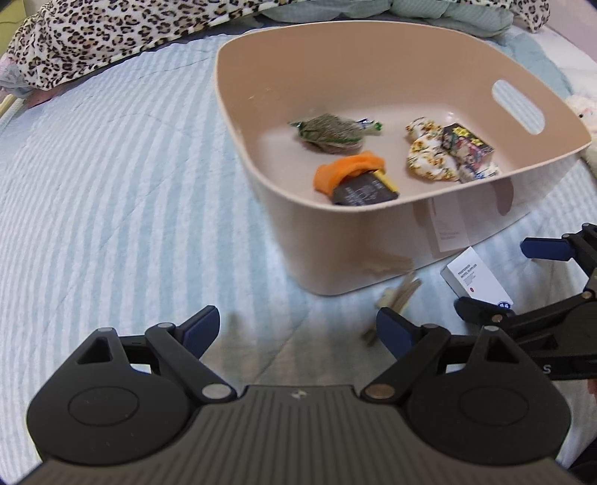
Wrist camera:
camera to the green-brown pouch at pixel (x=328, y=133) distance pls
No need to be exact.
roughly 240 millimeters
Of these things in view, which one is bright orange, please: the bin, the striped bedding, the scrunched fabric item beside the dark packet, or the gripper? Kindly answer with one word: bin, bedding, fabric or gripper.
Fabric
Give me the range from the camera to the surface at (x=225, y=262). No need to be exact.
roughly 202 millimeters
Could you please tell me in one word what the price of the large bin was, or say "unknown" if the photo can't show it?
Unknown
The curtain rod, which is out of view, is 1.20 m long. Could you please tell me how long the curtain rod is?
The curtain rod is 1.20 m long.
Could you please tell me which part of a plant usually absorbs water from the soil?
The roots
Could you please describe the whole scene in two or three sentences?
A pinkish-beige bin with a few small items inside rests on a bed with blue and white striped bedding. A small white box lies on the bedding beside the bin, and leopard-print fabric is visible at the top. Black gripper parts with dark blue tips appear along the bottom and right side of the photo.
